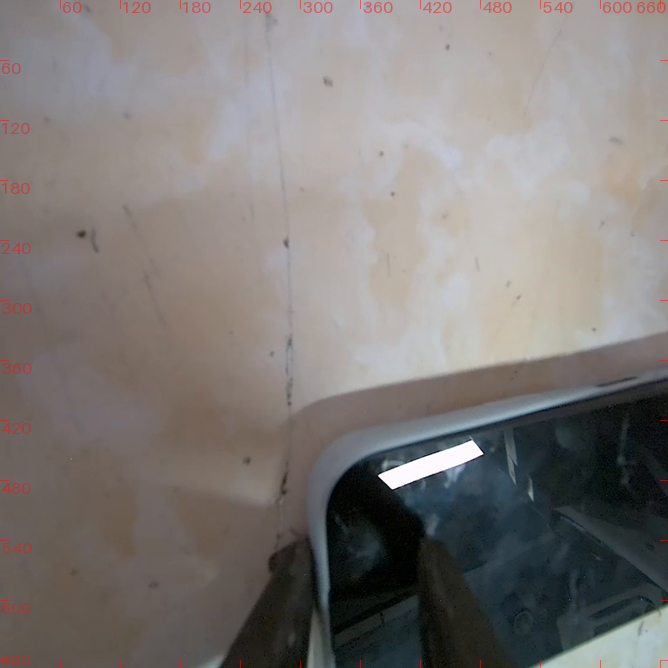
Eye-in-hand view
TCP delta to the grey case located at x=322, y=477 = Left by 0.4 inches; up by 0.7 inches; forward by 0.3 inches
